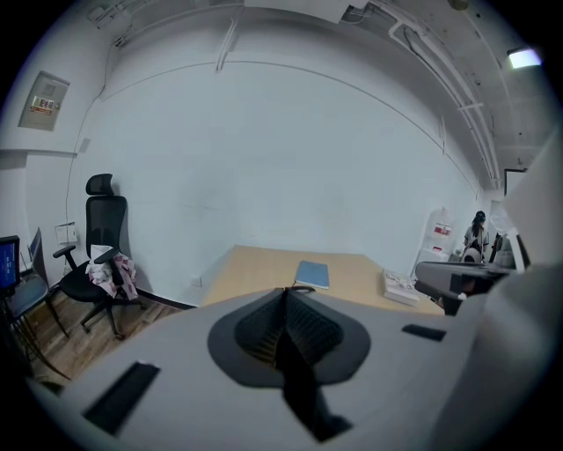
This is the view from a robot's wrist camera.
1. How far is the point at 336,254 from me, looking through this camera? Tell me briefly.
About 94.0 cm.
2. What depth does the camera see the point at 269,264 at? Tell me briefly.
Roughly 66.7 cm.
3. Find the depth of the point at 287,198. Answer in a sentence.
I'd estimate 84.9 cm.
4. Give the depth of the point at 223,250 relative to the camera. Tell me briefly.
Around 87.0 cm.
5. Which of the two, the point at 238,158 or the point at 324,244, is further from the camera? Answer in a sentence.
It would be the point at 324,244.
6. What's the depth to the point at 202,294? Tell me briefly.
Close to 92.7 cm.
